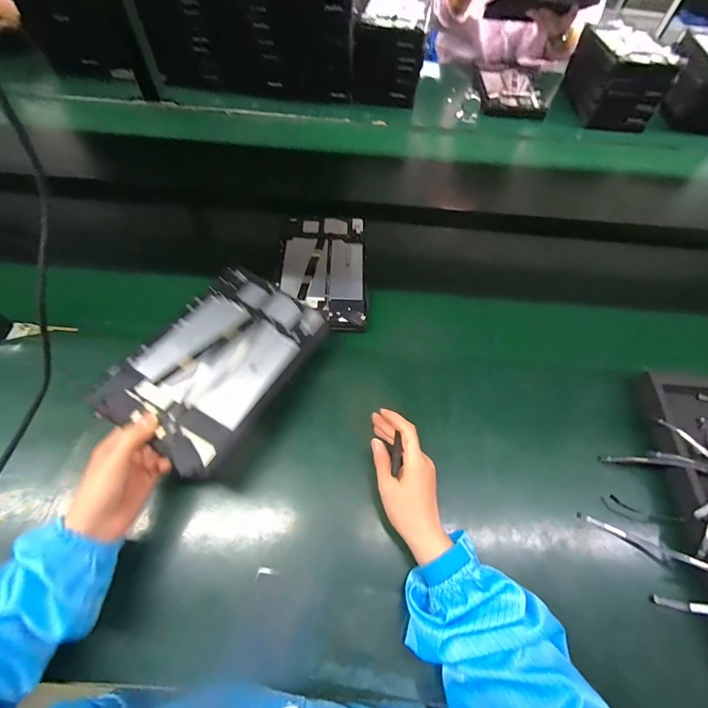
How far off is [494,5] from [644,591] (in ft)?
4.096

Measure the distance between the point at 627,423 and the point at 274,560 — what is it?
498 mm

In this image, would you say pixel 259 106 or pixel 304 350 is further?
pixel 259 106

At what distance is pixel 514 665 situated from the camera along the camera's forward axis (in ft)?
0.995

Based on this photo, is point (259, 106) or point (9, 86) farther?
point (9, 86)

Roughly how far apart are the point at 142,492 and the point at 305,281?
361 mm

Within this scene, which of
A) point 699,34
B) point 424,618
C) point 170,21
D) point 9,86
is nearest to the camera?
point 424,618

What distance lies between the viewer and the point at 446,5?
3.036 ft

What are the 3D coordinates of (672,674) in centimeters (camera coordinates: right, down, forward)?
(32.3, 32.4, 35.6)

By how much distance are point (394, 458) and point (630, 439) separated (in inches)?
13.16

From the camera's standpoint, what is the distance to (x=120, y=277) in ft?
2.503

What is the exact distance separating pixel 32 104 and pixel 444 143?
3.917 feet

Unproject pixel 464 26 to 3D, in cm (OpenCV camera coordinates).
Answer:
(31.1, -92.0, 98.6)

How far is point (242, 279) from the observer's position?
1.625 feet

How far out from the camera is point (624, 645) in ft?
1.223

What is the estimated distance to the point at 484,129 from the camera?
3.314 feet

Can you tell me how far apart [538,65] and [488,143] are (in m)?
0.335

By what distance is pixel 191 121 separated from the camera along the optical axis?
0.870 metres

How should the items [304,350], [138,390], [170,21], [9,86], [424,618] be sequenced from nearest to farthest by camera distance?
1. [424,618]
2. [138,390]
3. [304,350]
4. [170,21]
5. [9,86]

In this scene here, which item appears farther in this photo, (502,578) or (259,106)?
(259,106)

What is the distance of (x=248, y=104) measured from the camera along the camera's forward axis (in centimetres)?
90.0

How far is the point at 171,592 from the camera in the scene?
1.275 ft

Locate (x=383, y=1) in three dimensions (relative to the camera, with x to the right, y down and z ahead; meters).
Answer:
(0.073, -0.871, 0.869)
